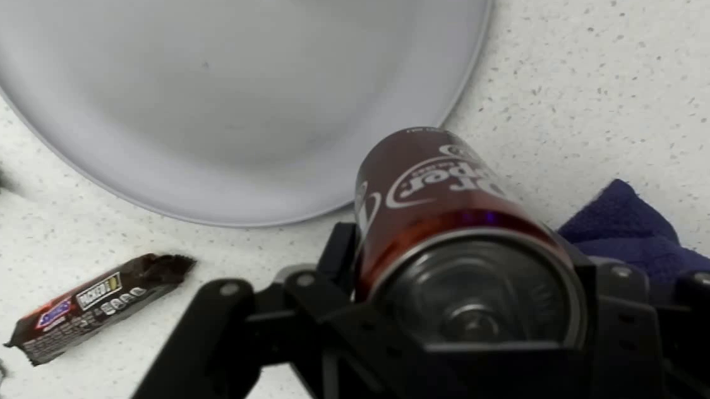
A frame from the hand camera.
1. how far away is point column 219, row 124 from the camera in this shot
10.3 in.
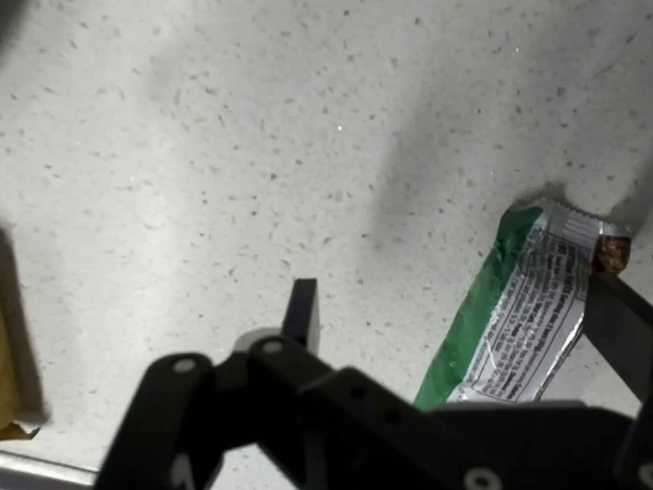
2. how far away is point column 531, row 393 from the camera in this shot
7.0 in.
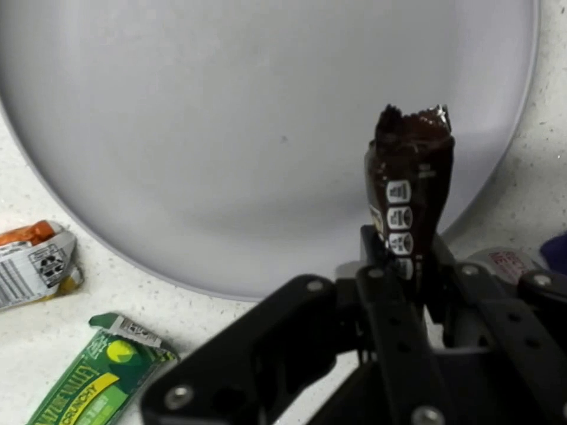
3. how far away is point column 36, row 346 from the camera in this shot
11.4 in.
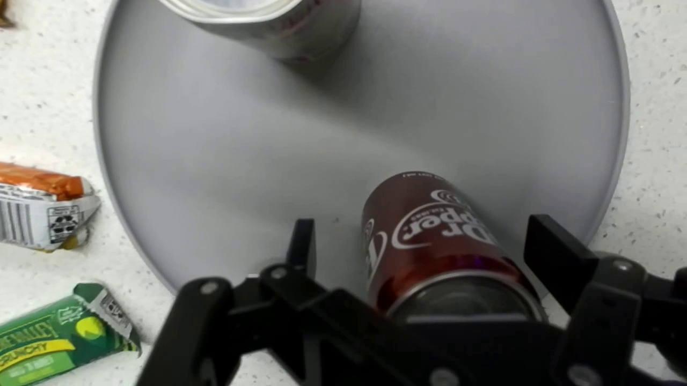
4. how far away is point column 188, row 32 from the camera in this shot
7.7 in.
